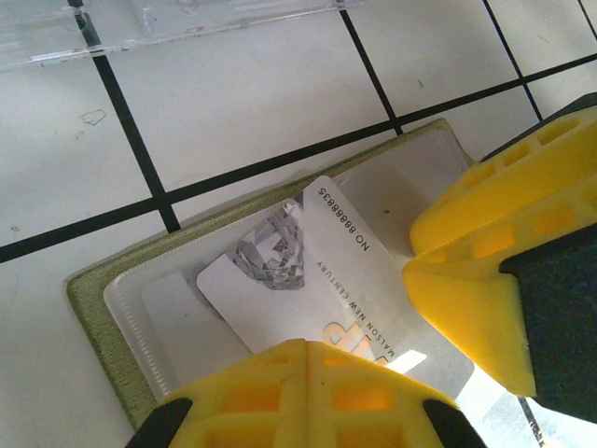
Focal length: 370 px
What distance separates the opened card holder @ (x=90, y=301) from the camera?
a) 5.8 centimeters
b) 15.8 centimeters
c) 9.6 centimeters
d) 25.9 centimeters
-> c
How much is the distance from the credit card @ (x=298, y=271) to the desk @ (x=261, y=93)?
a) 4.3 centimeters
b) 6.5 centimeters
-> b
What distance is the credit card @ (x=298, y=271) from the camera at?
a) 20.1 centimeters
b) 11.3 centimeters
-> b
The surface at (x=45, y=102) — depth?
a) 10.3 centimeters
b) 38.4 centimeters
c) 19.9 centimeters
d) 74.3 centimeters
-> a
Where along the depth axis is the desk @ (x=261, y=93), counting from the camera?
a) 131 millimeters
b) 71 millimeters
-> a
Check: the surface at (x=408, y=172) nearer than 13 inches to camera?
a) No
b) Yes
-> b
